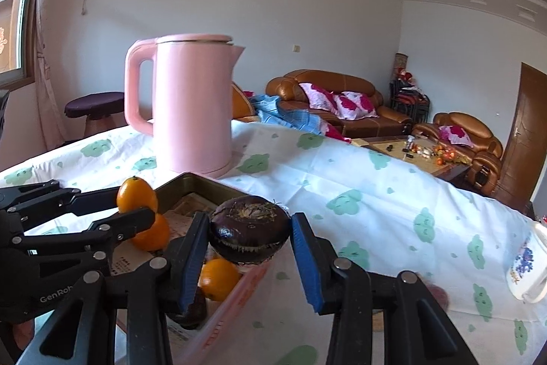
(1) Does the pink kettle need a smaller clear spot on the shelf than the dark brown fruit seen at (250,228) before the robot sets it down?
Solution: no
(2) Pulled directly away from the camera, would the pink kettle lead the way ahead of the dark brown fruit seen at (250,228)?
Solution: yes
(3) If each had a box made to fit it snugly and you swapped their boxes, which would not fit in its new box, the dark brown fruit seen at (250,228) or the pink kettle?
Solution: the pink kettle
(4) Panning which way, right or left, would bring the pink kettle through the centre of the view before it exits?
Solution: left
(5) If pixel size alone were used to judge real size, would that method overestimate or underestimate the dark brown fruit seen at (250,228) relative to the pink kettle?
Solution: overestimate
